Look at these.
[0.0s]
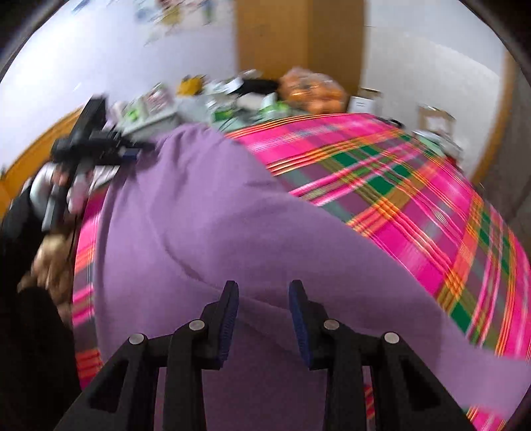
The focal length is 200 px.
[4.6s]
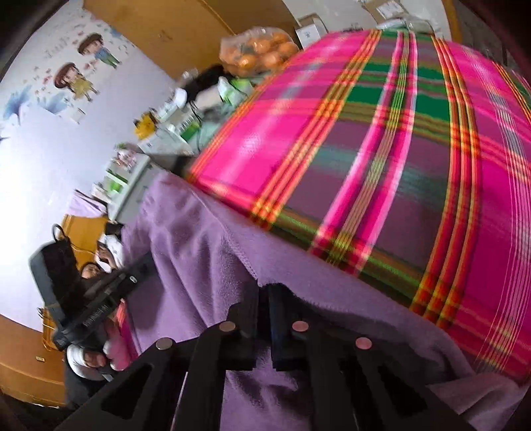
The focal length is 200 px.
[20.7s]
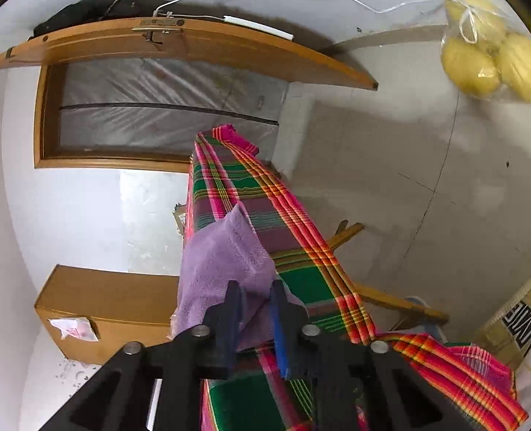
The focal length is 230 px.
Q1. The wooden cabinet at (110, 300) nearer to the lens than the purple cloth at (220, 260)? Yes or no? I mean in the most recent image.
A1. no

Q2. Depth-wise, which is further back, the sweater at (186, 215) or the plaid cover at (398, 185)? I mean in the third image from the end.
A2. the plaid cover

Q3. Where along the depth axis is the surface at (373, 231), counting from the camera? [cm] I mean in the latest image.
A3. about 86.3 cm

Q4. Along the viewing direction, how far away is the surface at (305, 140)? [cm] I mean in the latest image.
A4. about 143.8 cm

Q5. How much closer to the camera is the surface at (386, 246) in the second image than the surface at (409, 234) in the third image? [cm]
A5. 57.7 cm

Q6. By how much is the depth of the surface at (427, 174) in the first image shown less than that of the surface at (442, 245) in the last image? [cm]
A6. 26.4 cm

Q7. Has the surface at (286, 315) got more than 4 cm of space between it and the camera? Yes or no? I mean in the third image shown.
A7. yes

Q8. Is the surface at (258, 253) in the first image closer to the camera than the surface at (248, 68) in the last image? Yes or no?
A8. yes

